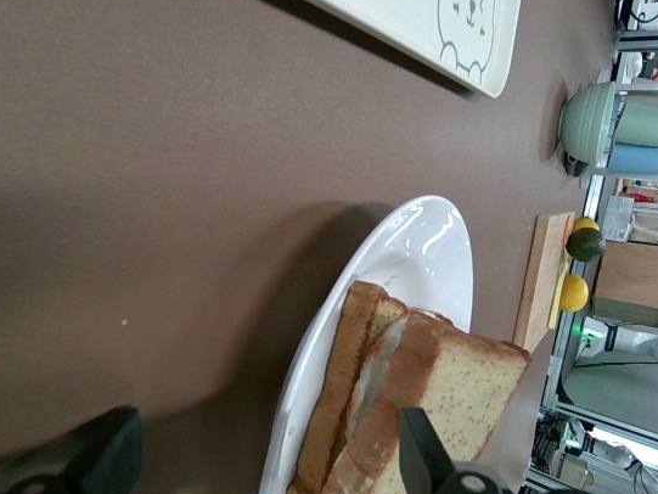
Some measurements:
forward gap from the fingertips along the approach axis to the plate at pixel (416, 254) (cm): 10.2
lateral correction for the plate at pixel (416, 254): right
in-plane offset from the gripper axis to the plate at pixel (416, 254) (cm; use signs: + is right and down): 7.5, -4.7
